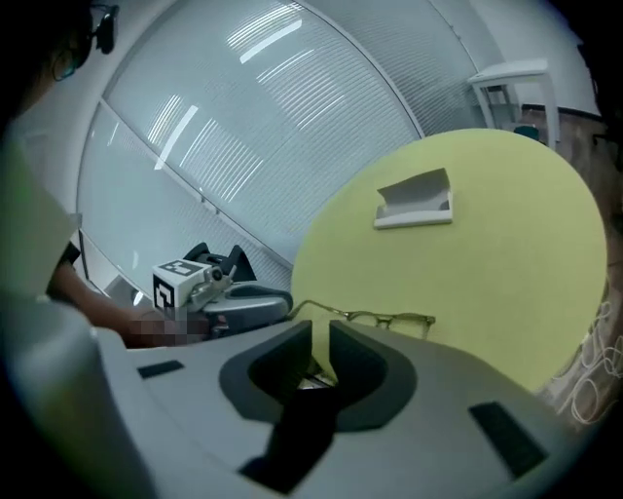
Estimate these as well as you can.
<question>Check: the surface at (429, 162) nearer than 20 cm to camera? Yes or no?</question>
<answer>no</answer>
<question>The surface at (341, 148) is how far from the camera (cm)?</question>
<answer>That's 63.1 cm.</answer>
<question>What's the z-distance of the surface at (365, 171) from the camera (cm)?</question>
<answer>Approximately 62.7 cm.</answer>
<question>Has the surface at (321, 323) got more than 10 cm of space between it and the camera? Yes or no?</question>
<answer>yes</answer>
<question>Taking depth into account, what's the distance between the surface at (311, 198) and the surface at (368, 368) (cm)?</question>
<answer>Approximately 73.5 cm.</answer>
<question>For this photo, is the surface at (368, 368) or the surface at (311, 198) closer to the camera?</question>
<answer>Closer: the surface at (368, 368)</answer>
